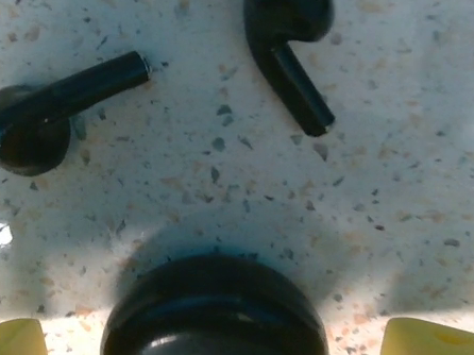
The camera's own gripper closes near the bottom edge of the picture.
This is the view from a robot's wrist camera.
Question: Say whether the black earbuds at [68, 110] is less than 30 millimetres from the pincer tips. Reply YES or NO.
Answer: NO

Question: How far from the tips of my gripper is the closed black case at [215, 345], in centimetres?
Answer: approx. 1.0 centimetres

